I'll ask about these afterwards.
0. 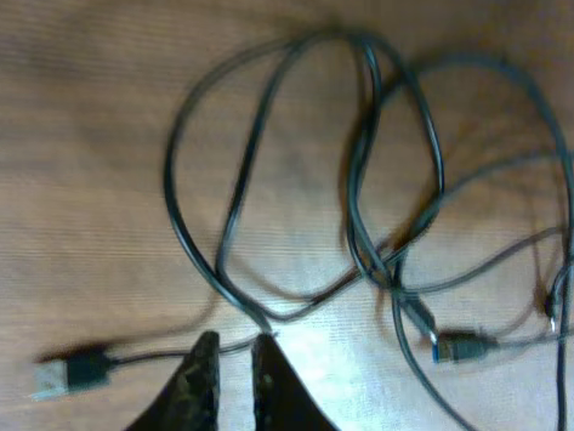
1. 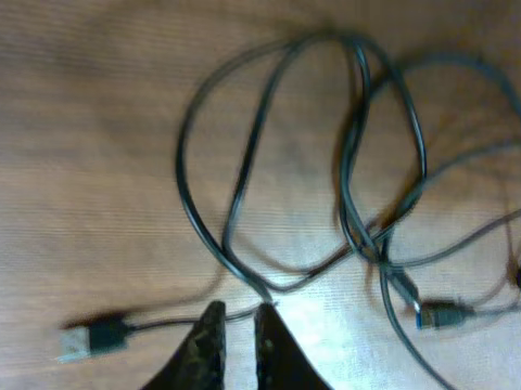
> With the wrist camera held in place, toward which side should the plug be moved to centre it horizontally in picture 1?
right
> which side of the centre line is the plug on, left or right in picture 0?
left
